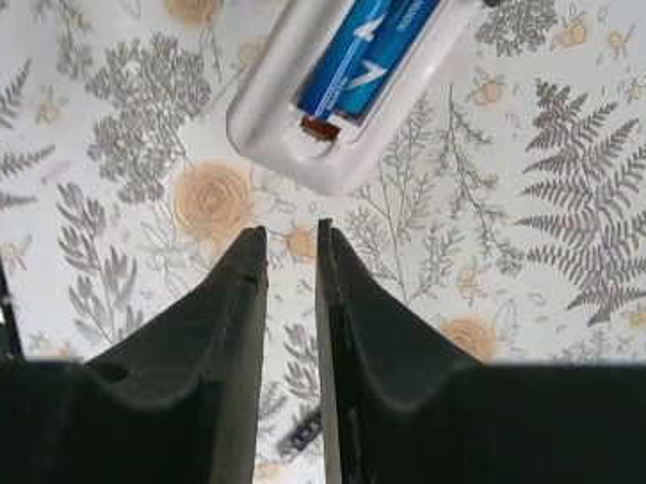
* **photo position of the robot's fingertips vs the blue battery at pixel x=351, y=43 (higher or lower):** Lower
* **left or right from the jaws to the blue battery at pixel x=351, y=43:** Right
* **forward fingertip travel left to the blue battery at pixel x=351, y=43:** 7.1 centimetres
